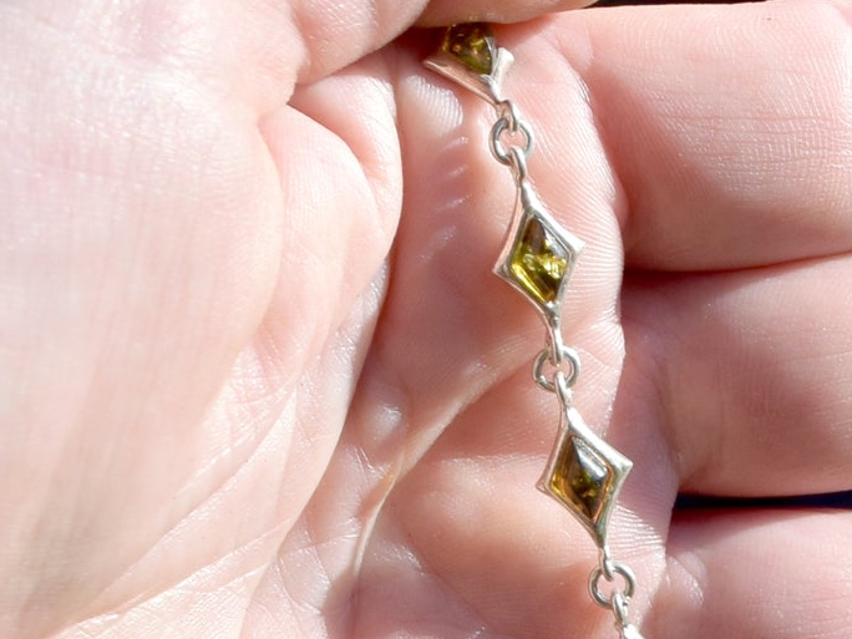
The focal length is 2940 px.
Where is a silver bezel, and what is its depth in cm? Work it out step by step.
Pixel: (598, 449)
Endpoints: (566, 406), (603, 542)
Size in the image = sqrt((603 - 566)^2 + (542 - 406)^2) = 141 px
Actual size ≈ 1.4 cm
Depth = focal length * actual size / size in the image = 2940 * 1.4 / 141 = 29.2 cm
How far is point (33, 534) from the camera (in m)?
0.26
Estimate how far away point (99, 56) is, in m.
0.26
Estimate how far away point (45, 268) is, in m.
0.26
